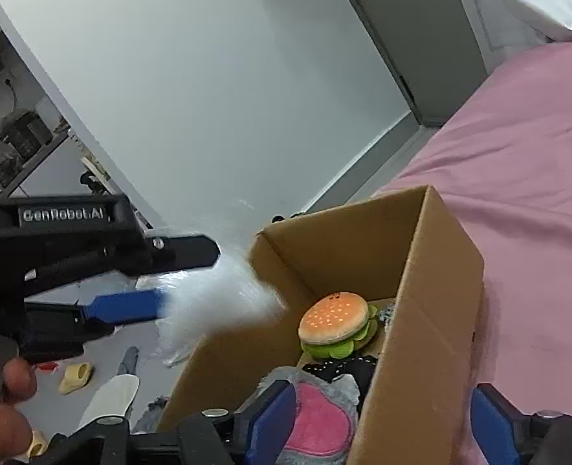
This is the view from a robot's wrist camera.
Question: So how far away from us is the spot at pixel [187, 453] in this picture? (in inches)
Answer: 3.1in.

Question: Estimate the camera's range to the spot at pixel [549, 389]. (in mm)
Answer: 228mm.

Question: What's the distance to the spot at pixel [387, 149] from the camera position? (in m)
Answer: 1.620m.

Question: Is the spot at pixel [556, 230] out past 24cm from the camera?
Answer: Yes.

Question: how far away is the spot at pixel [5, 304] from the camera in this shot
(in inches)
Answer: 6.8in.

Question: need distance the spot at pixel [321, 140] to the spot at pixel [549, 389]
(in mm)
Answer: 1346mm.

